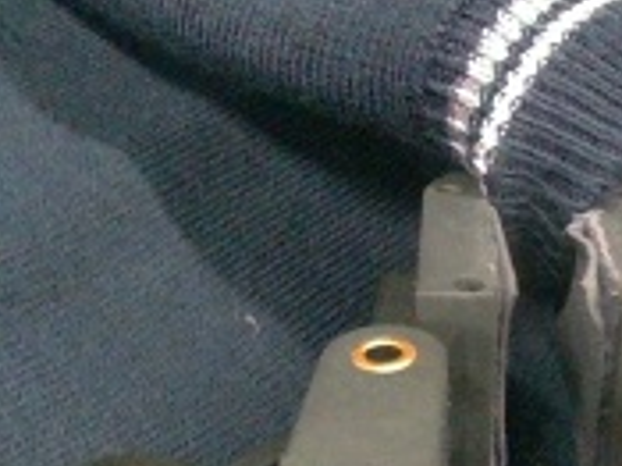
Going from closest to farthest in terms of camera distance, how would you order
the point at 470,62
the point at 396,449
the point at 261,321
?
1. the point at 396,449
2. the point at 470,62
3. the point at 261,321

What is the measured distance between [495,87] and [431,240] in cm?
2.3

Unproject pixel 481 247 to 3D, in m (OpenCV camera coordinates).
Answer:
(0.019, 0.002, 0.085)

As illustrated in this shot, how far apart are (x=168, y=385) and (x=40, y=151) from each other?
68 mm

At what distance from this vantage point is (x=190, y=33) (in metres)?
0.141

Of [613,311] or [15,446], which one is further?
[15,446]

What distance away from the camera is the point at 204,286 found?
135 mm

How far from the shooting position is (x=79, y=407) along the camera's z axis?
0.119 meters

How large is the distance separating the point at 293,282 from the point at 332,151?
27mm

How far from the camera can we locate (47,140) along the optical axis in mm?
168

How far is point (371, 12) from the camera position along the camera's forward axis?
0.113 meters

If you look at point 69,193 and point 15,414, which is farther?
point 69,193

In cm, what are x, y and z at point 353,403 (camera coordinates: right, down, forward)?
(0.4, 1.4, 6.6)

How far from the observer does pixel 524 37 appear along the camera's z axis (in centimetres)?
9.6

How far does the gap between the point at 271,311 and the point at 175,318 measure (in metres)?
0.015

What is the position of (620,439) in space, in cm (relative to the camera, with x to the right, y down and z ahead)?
(3.2, 2.2, 7.7)

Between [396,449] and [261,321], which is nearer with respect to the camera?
[396,449]

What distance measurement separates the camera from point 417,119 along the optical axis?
10.6 centimetres

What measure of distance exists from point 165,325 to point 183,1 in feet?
0.184

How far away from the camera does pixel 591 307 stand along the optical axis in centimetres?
8.0

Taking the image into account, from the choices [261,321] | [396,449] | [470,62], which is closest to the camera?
[396,449]

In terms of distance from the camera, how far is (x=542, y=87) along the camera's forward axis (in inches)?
3.68

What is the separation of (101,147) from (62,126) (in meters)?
0.013
